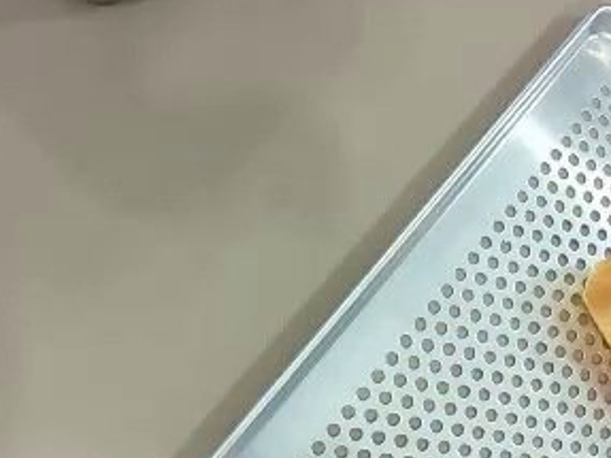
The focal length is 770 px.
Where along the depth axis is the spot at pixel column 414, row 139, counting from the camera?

11.3 in.

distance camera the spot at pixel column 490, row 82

11.7 in.

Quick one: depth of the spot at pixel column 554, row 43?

12.0 in.

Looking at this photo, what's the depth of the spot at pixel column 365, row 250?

10.8 in.

